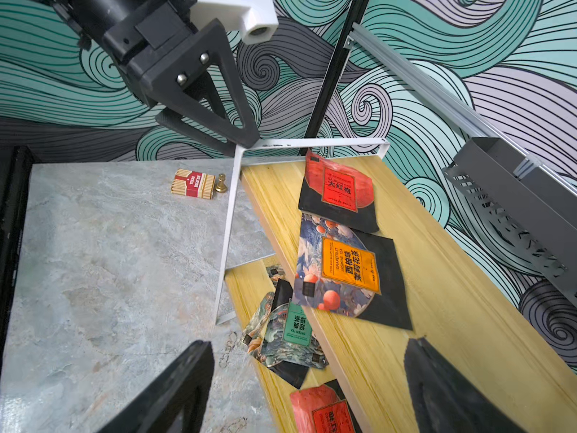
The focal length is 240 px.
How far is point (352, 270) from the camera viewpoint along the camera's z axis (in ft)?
0.600

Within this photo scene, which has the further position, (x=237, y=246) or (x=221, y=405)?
(x=237, y=246)

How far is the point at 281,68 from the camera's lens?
66.6 cm

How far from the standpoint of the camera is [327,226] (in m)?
0.210

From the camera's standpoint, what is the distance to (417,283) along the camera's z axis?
0.661 feet

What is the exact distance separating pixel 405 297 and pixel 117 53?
250 mm

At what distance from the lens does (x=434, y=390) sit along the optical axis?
2.94 inches

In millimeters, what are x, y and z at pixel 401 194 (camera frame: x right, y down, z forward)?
(134, -24, 278)

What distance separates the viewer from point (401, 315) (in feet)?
0.574

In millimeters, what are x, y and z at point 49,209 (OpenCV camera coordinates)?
(-459, -13, 503)

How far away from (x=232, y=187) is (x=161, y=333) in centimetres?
32.4

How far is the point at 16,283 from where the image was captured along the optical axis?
418 mm

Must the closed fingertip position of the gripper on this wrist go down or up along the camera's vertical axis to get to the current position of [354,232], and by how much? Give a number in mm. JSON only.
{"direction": "up", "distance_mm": 36}

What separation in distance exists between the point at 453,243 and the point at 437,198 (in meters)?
0.334

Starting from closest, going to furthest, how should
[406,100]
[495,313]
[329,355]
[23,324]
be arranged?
[329,355] < [495,313] < [23,324] < [406,100]

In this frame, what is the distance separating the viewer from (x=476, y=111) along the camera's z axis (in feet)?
1.396

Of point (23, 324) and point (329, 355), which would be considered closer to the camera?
point (329, 355)

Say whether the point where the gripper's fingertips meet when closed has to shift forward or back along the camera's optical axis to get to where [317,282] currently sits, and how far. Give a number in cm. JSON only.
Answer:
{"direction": "forward", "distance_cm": 7.5}

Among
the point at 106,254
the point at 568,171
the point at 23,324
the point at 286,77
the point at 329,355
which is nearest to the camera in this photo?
the point at 329,355

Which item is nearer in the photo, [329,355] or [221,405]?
[329,355]

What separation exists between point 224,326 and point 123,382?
6.08 inches

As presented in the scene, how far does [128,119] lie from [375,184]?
605 mm

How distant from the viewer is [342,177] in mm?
256

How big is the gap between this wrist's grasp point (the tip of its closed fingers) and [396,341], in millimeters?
100

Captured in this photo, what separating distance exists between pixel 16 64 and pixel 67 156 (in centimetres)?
18.8

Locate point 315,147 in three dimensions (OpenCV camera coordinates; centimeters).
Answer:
(3.0, -6.8, 25.3)

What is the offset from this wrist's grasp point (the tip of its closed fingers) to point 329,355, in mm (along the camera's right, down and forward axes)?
(19, 32, 57)
